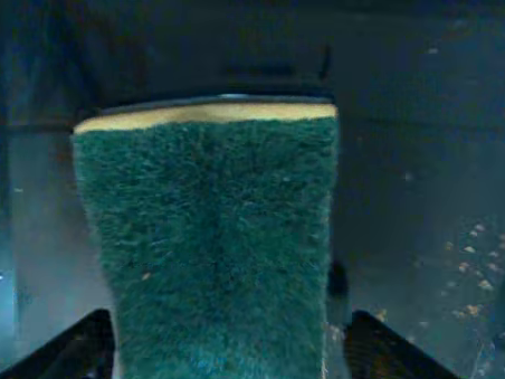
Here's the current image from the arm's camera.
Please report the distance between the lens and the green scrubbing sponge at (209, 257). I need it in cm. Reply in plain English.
The green scrubbing sponge at (209, 257) has a depth from the camera of 8 centimeters.
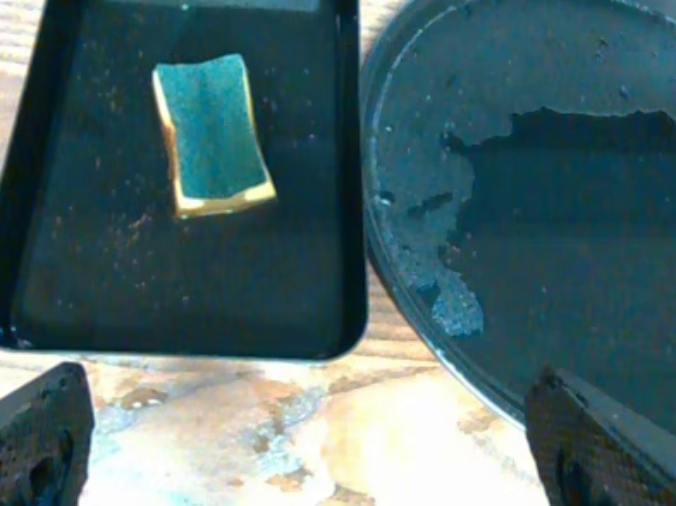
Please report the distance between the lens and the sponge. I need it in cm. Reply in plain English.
The sponge has a depth from the camera of 31 centimeters.
